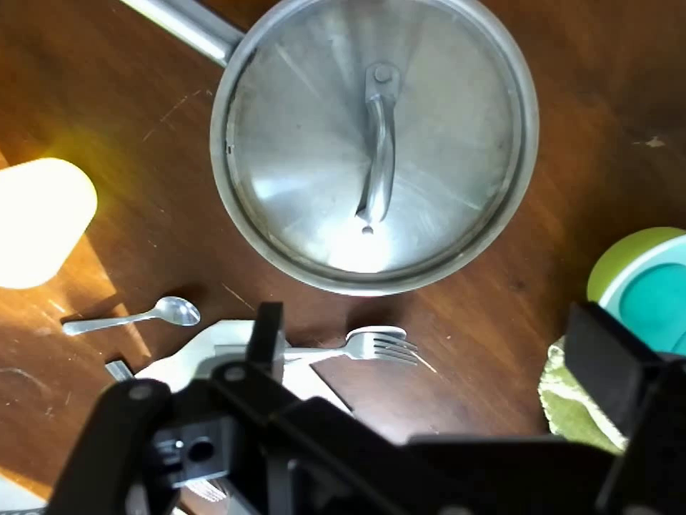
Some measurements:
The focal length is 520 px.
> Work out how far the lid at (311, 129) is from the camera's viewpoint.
30.0 cm
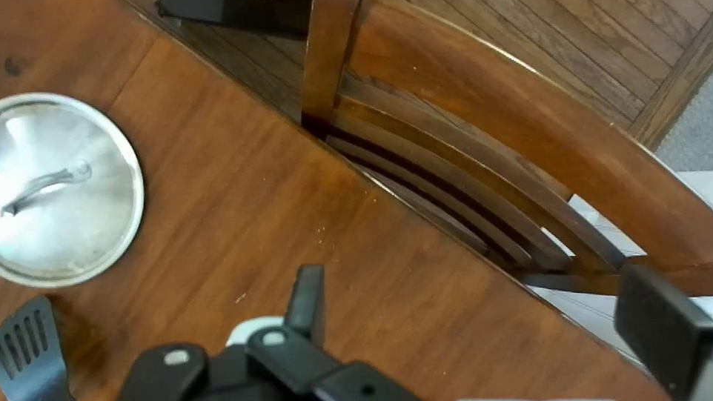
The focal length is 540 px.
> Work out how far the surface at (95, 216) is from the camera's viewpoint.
55.5 cm
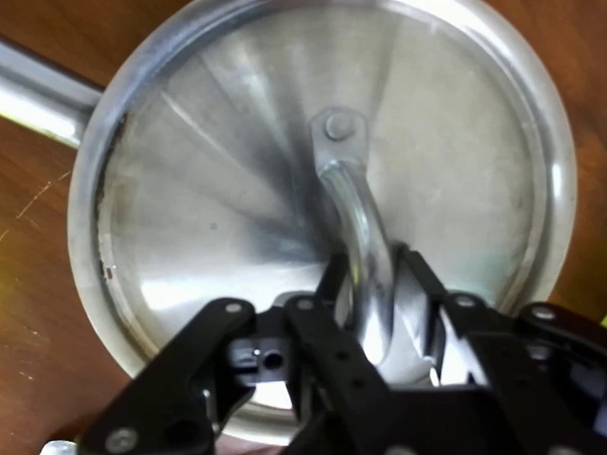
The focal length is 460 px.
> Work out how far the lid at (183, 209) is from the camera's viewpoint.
17.0 cm
